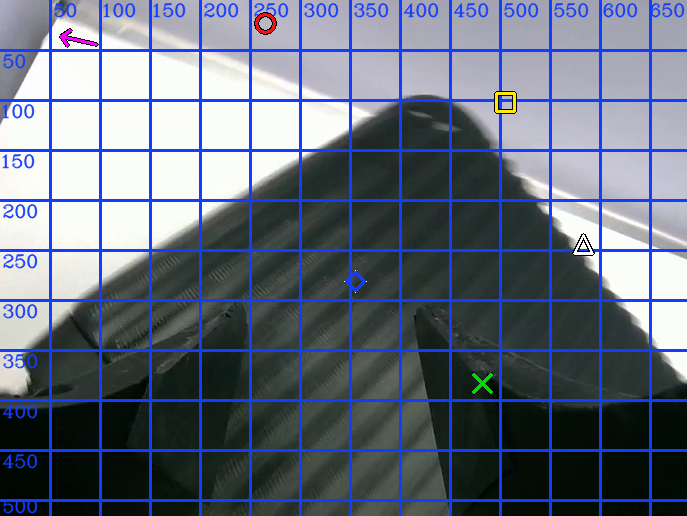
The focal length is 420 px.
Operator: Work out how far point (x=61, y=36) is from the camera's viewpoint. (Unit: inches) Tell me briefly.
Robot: 17.2 inches from the camera.
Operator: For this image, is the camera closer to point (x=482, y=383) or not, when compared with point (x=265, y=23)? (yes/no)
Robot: Yes
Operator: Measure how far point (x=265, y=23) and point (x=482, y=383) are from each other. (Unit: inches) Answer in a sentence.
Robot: It comes to 17.8 inches.
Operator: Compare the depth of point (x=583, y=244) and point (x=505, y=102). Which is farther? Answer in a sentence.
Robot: Point (x=583, y=244) is more distant.
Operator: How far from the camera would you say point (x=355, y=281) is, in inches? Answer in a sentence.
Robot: Its depth is about 9.8 inches.
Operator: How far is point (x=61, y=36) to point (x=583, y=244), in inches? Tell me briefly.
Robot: Looks like 27.4 inches.
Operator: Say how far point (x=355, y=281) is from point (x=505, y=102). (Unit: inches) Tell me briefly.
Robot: 13.3 inches
